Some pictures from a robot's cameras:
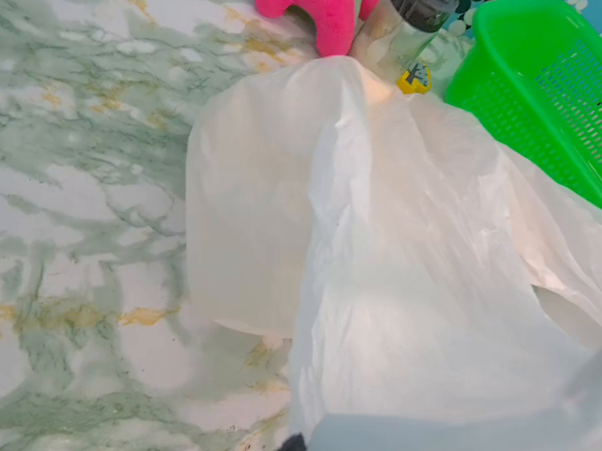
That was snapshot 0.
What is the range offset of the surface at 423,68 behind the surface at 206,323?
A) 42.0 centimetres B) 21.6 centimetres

B)

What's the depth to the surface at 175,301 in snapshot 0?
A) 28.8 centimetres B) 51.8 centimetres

A)

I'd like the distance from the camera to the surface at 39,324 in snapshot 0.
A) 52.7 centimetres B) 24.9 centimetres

B)

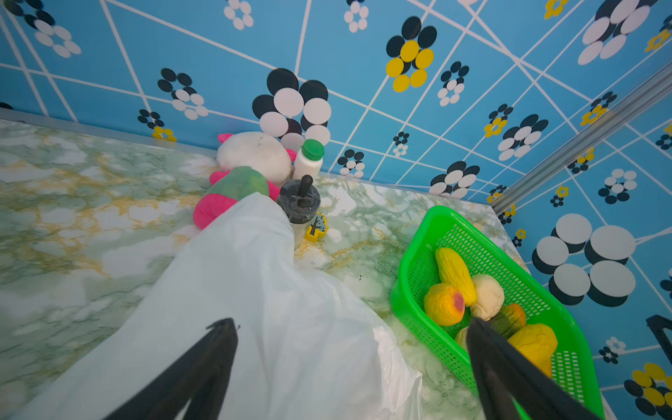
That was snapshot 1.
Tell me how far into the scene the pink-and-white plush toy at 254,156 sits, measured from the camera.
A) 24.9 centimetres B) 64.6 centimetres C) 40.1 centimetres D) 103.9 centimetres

C)

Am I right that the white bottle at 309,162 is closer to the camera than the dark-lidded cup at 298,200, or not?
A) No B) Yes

A)

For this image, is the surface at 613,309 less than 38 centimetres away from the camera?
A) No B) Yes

A)

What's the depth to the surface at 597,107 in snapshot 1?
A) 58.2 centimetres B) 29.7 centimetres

A)

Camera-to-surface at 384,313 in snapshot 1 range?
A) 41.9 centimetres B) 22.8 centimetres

A)

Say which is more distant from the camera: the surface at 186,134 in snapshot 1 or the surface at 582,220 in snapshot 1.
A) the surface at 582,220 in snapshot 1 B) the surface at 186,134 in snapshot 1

A)

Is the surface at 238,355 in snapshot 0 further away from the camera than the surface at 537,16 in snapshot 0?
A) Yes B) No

B)

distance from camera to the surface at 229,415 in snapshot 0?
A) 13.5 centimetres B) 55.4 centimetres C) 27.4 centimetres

C)

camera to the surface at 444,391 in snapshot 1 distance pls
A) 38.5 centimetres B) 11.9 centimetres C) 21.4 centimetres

A)

